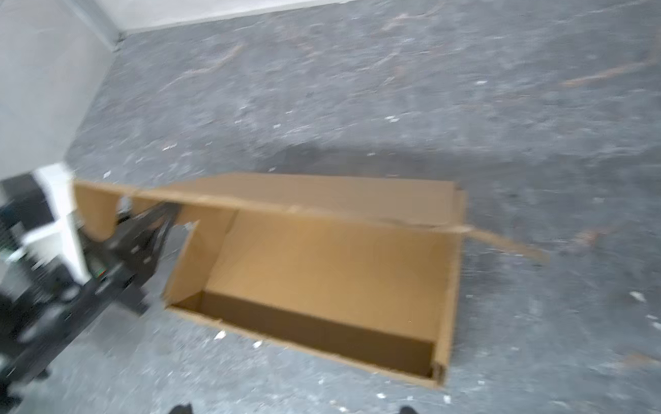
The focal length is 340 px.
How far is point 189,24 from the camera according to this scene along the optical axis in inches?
26.93

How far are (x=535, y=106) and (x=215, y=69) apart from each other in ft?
1.596

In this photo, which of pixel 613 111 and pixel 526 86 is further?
pixel 526 86

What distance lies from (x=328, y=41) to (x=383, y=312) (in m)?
0.395

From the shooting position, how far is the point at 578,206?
0.358 meters

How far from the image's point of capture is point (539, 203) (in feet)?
1.205

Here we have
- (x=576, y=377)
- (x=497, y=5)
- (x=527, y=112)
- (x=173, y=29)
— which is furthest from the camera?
(x=173, y=29)

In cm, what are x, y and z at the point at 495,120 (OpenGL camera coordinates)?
(18.4, 9.0, -41.7)

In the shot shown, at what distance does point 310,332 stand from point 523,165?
281mm

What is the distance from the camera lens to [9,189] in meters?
0.222

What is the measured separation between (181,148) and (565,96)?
51.9cm

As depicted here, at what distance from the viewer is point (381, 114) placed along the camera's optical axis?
463 mm

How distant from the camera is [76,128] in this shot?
28.55 inches

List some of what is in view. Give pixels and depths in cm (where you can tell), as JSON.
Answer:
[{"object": "box", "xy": [327, 279], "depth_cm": 38.4}, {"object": "thin cardboard strip", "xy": [506, 242]}]

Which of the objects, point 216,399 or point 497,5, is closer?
point 216,399

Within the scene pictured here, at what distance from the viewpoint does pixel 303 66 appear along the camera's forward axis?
1.764 feet

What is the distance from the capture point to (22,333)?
0.842 ft

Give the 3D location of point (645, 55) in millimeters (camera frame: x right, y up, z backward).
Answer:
(324, 145, -404)
